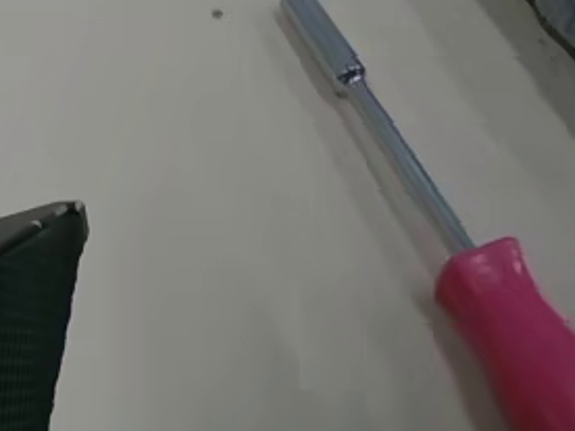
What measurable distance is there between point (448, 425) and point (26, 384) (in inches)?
3.85

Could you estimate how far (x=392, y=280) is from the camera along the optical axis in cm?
17.5

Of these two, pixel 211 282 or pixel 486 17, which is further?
pixel 486 17

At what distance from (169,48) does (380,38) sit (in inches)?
2.13

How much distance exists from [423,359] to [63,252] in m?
0.092

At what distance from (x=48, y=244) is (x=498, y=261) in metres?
0.098

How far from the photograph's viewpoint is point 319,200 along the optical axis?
7.28 inches

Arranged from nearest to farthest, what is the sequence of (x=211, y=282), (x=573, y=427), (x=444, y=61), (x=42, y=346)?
1. (x=42, y=346)
2. (x=573, y=427)
3. (x=211, y=282)
4. (x=444, y=61)

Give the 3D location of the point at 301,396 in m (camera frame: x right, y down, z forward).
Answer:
(0.003, 0.035, 0.163)

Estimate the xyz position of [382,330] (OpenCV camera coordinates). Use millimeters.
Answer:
(19, 23, 169)

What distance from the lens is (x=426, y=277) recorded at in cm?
17.5

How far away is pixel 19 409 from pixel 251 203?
0.349 feet

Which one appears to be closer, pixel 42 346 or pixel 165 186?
pixel 42 346

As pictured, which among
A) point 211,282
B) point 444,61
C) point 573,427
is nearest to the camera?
point 573,427

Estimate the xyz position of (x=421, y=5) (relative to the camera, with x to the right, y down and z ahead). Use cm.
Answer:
(3.6, -5.6, 21.5)

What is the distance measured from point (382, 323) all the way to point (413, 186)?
0.109 feet

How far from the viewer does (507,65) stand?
205 mm

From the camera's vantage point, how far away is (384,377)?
16.4 centimetres

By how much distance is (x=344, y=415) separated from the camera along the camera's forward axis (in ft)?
0.527

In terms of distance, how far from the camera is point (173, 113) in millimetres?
197

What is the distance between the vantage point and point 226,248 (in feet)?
0.586

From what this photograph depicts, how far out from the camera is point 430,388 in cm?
16.3
